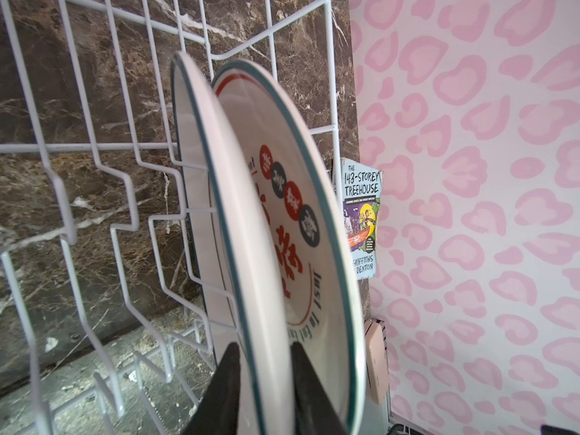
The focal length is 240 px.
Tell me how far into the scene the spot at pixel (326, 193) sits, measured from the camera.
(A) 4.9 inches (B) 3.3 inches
(B) 3.3 inches

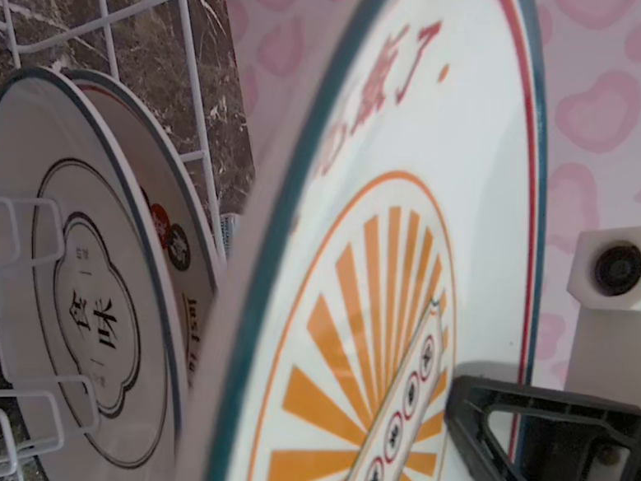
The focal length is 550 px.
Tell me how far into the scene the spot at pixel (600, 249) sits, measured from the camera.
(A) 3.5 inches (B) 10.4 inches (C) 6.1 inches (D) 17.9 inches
(B) 10.4 inches

